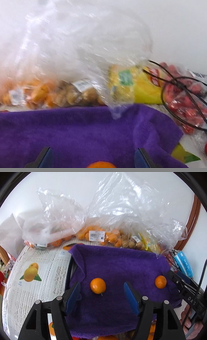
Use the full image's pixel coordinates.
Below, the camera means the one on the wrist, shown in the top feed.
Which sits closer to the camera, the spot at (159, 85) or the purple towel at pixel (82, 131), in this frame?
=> The purple towel at pixel (82, 131)
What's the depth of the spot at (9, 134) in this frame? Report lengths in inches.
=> 8.6 in
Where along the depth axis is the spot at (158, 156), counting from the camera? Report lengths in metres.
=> 0.141 m
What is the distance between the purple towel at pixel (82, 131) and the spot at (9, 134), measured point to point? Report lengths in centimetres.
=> 14.4 cm
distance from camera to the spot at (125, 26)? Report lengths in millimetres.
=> 158 mm
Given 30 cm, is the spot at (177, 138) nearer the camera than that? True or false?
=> True
